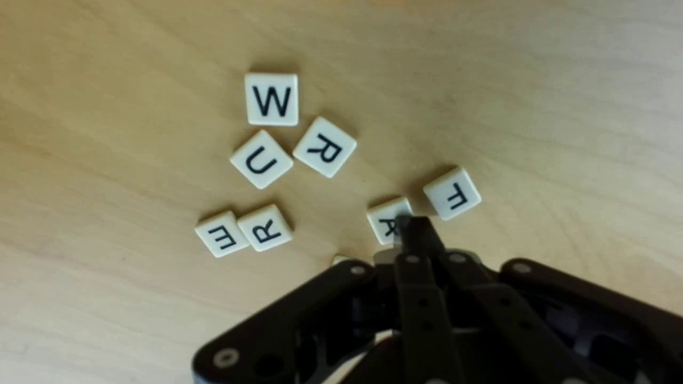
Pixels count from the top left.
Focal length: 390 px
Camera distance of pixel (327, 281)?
114 mm.

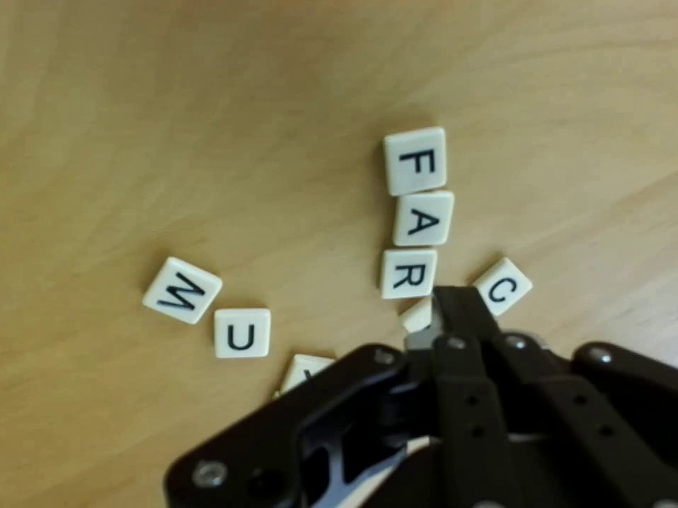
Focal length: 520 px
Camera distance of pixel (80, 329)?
171 mm.

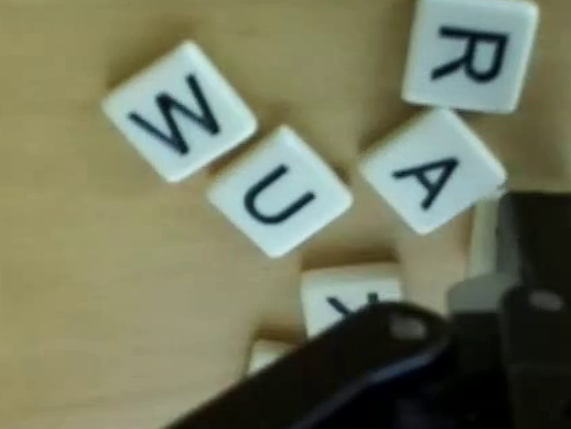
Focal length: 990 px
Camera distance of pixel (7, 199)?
177 mm.

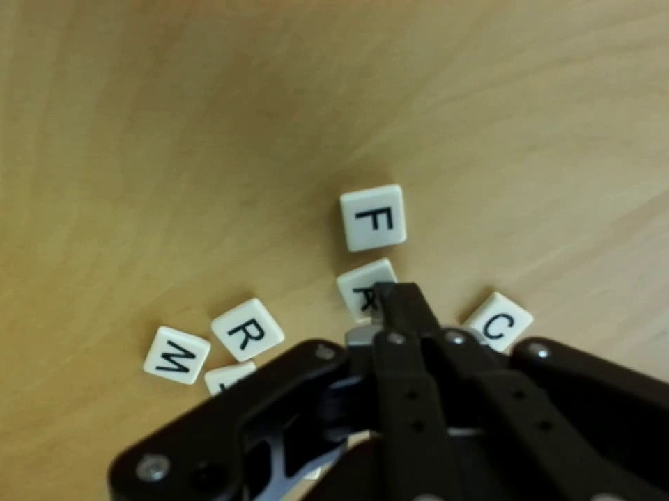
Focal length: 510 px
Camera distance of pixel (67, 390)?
178 mm.

